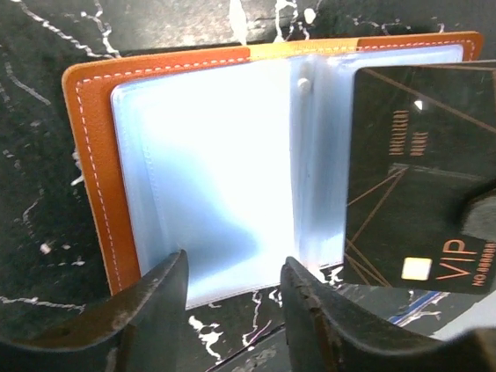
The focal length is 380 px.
the black card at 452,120 along-axis offset from the fingertips (inches) = 0.3
Euclidean distance to the card holder at 234,131 from fingertips (inches) = 2.0
end effector lateral offset to the black card (inches; positive means left) = -2.5
